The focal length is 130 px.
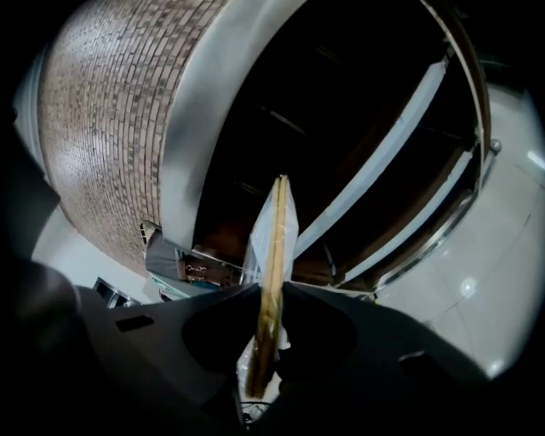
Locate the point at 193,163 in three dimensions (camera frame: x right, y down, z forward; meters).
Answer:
(-0.105, -0.071, 0.152)

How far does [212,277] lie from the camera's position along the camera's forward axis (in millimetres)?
407

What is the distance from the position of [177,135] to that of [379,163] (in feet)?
1.031

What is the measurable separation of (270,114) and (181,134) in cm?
42.3

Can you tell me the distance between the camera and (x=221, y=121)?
12.3 centimetres

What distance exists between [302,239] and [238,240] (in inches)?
8.71

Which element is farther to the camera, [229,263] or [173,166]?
[229,263]

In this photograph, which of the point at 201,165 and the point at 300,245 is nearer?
the point at 201,165

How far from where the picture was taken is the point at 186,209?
19.8 centimetres

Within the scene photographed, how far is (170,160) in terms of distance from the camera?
14.7cm

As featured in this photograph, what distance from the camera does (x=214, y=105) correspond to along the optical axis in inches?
4.37

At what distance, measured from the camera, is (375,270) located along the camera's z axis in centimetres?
50.3

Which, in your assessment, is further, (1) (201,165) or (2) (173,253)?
(2) (173,253)

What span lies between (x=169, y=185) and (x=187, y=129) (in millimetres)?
93

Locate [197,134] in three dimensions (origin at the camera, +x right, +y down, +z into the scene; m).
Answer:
(-0.090, -0.101, 0.130)

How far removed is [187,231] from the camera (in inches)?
9.03

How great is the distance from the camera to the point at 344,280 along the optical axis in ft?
1.400

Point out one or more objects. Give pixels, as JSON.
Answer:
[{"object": "slipper", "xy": [275, 229]}]
